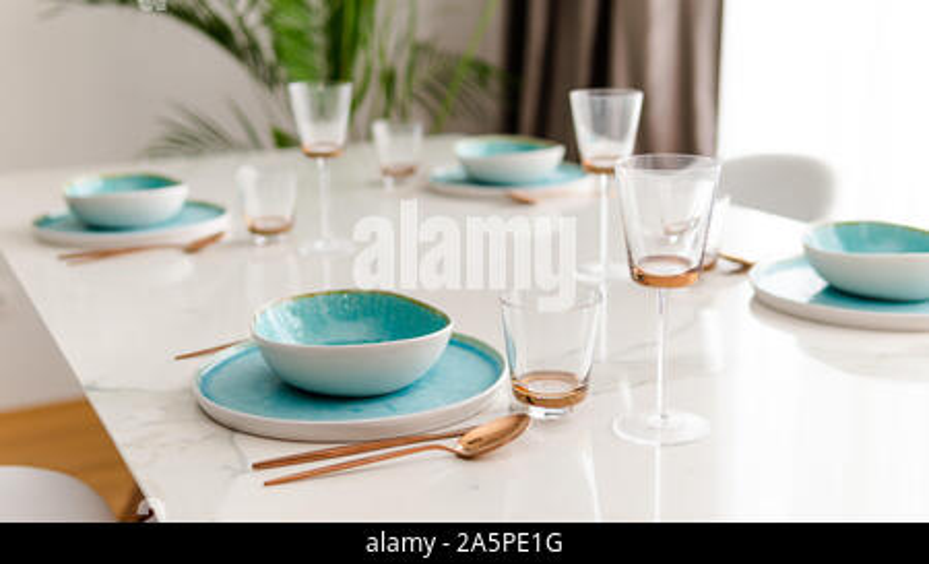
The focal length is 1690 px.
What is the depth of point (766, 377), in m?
1.474
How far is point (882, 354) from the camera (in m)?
1.527
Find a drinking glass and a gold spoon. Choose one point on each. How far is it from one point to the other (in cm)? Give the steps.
Drinking glass: pixel (665, 263), depth ~ 138.2 cm
Gold spoon: pixel (461, 451), depth ~ 132.0 cm
Offset across the image ~ 22.3 cm
Depth offset = 138.2 - 132.0 = 6.2 cm
Distance = sqrt(offset across the image**2 + depth offset**2) = sqrt(22.3**2 + 6.2**2) = 23.1 cm
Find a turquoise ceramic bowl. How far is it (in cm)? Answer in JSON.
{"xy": [349, 341], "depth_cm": 150.2}
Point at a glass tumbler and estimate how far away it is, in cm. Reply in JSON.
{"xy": [550, 348], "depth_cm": 137.2}
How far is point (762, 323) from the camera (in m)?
1.626
